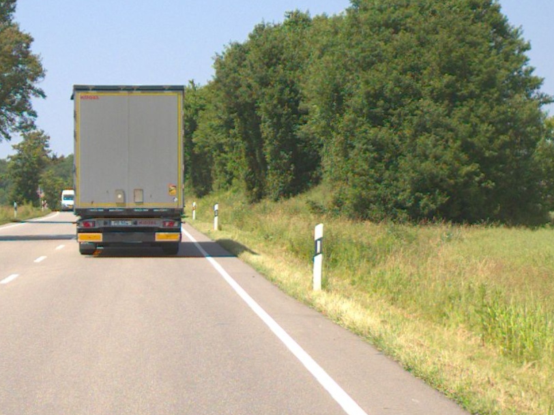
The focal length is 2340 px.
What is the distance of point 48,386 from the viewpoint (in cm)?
1813

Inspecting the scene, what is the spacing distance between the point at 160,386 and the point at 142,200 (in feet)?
115

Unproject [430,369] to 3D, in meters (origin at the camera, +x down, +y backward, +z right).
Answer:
(1.37, -19.86, 1.30)

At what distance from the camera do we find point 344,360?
2087 centimetres

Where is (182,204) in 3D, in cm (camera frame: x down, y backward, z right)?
(-6, -5303, -214)

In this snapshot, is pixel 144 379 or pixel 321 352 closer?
pixel 144 379

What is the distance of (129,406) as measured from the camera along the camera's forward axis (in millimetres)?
16624

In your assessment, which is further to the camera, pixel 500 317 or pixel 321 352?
pixel 500 317

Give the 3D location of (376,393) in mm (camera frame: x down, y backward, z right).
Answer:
(1409, -17876, 755)

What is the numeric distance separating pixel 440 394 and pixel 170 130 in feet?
117

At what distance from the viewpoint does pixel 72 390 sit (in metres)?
17.9

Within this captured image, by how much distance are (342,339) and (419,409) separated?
7837 millimetres

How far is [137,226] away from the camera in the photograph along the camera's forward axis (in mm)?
54350

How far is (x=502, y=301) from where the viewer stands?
2746 centimetres

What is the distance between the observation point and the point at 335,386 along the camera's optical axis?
725 inches

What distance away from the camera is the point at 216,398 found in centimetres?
1758

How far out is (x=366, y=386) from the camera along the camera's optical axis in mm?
18466

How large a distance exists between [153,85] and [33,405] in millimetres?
36778

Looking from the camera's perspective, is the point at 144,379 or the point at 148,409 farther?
the point at 144,379

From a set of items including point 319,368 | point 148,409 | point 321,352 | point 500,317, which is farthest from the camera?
point 500,317

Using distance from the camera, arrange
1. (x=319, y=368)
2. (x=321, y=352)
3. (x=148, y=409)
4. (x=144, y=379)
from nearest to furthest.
(x=148, y=409)
(x=144, y=379)
(x=319, y=368)
(x=321, y=352)

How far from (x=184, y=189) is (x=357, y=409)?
121ft

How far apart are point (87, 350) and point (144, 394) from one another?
481cm
